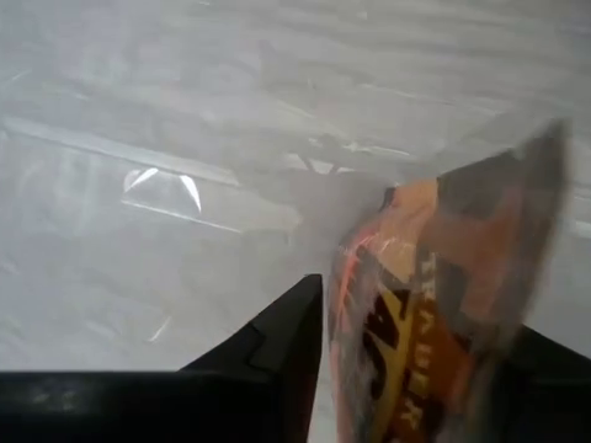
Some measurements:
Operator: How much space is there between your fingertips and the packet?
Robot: 1.7 inches
